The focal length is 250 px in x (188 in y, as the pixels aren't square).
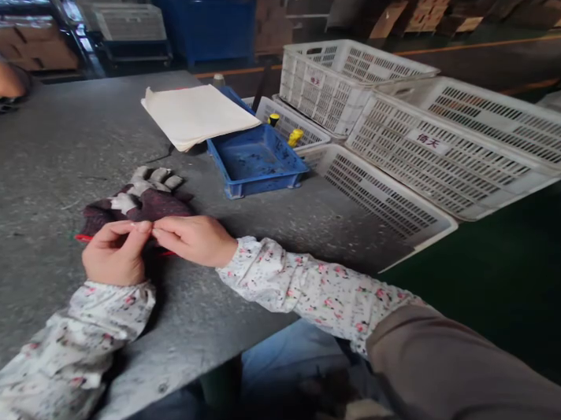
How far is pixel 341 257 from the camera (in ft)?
1.288

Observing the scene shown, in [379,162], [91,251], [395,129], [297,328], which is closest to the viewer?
[91,251]

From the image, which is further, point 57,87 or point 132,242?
point 57,87

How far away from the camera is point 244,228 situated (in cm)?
39.6

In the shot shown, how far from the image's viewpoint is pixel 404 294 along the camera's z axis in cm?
30.9

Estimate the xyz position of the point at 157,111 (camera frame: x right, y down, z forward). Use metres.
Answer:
(-0.259, -0.271, 0.460)

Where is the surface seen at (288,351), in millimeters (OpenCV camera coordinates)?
(8, 298, 446)

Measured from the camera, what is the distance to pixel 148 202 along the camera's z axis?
0.340m

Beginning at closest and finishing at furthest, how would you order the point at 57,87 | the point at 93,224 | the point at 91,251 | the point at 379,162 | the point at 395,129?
the point at 91,251
the point at 93,224
the point at 57,87
the point at 395,129
the point at 379,162

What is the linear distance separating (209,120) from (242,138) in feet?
0.280

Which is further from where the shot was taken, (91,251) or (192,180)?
(192,180)

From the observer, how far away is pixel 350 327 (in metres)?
0.291

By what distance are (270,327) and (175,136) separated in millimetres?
431

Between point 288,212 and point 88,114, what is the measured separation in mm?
591

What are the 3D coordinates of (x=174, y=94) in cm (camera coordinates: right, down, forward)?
(-24.4, -35.1, 49.9)

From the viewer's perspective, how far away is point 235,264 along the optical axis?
297 mm

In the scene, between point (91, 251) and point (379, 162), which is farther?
point (379, 162)

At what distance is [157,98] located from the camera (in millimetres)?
485

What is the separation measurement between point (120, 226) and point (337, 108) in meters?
1.031

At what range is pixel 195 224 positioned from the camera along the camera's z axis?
0.938 ft

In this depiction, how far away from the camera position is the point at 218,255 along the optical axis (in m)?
0.292

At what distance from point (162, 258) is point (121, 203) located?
12.9cm

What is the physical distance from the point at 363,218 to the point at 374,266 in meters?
0.107
